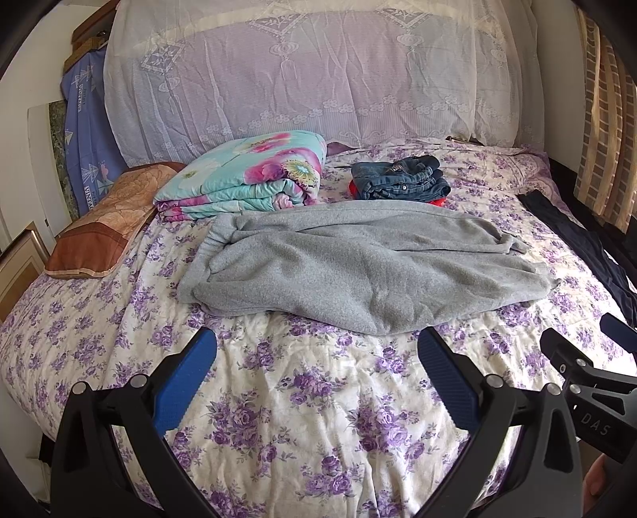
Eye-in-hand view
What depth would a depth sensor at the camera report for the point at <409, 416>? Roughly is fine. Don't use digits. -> two hundred seven millimetres
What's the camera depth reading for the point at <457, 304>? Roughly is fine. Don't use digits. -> two hundred ninety-four millimetres
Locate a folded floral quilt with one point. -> <247, 175>
